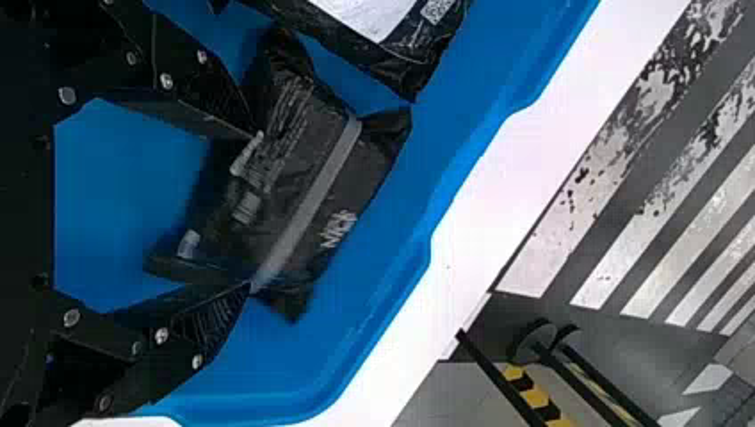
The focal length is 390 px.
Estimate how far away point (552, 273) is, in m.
1.963
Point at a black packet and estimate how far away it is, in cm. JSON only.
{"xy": [289, 184], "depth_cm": 19.2}
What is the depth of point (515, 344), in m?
2.145
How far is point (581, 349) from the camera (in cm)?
264.8
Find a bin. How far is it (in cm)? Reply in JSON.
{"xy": [282, 370], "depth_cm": 21.4}
